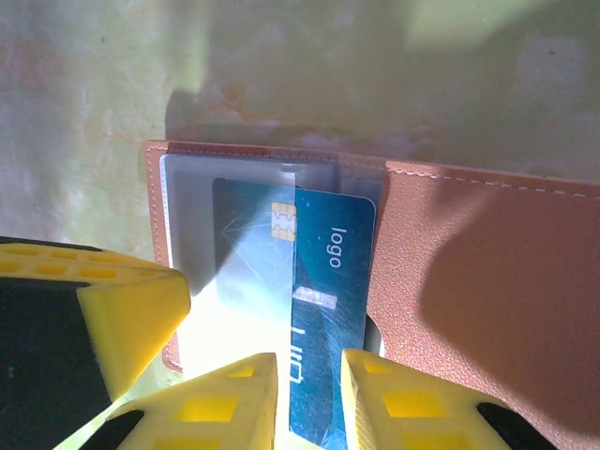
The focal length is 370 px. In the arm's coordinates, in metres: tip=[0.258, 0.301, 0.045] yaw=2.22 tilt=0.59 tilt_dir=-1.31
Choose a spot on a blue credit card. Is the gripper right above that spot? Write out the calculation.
Blue credit card: at (333, 271)
Where the gripper would land: (339, 338)
Gap right in the image ≈ -0.001 m
Gap up in the image ≈ 0.021 m
Image right, in the arm's axes = (cos(yaw), sin(yaw)) = (cos(2.22), sin(2.22)) = (-0.605, 0.797)
Image up, in the arm's axes = (-sin(yaw), cos(yaw)) = (-0.797, -0.605)
Move = gap right × image right + gap up × image up = -0.001 × (-0.605, 0.797) + 0.021 × (-0.797, -0.605) = (-0.016, -0.014) m
New position = tip + move = (0.258, 0.301) + (-0.016, -0.014) = (0.242, 0.287) m
Distance to move = √((-0.016)² + (-0.014)²) = 0.021 m
Lined up (within 0.02 m)? 0.021 ≥ 0.02, so no
